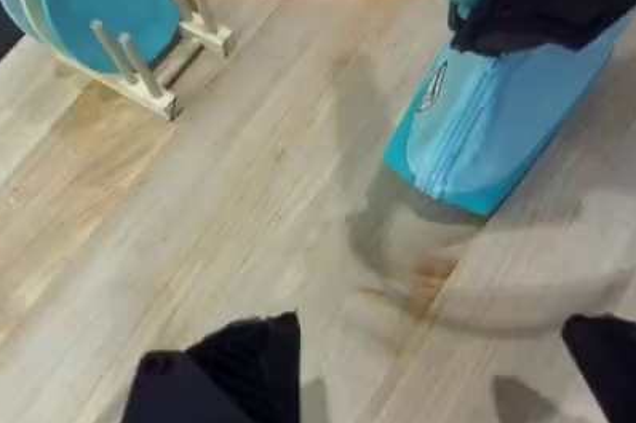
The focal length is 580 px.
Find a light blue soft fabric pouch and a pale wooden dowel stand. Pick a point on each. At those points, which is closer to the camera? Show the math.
Light blue soft fabric pouch: pixel (489, 109), depth ≈ 29.7 cm
Pale wooden dowel stand: pixel (141, 82), depth ≈ 42.7 cm
Compare the depths: 29.7 < 42.7
Answer: light blue soft fabric pouch
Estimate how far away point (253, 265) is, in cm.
38.8
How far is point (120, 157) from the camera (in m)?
0.43
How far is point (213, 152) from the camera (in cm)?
42.3
